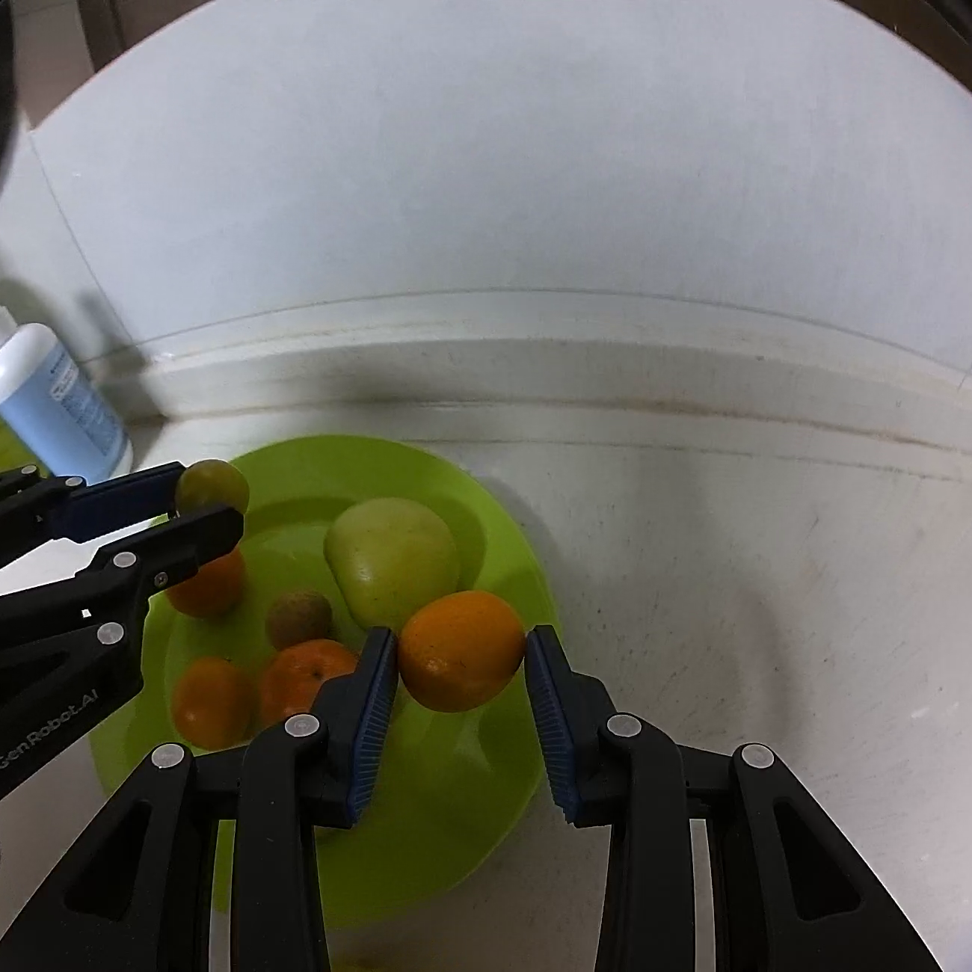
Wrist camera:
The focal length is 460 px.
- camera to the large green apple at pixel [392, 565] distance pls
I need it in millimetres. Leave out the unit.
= 150
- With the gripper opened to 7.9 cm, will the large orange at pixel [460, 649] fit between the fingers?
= yes
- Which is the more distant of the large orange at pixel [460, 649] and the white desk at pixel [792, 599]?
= white desk
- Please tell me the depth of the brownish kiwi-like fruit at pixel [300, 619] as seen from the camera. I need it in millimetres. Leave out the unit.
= 163
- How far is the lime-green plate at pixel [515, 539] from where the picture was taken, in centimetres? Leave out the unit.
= 17.9
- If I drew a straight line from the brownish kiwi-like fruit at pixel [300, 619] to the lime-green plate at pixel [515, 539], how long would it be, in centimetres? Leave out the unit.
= 8.8
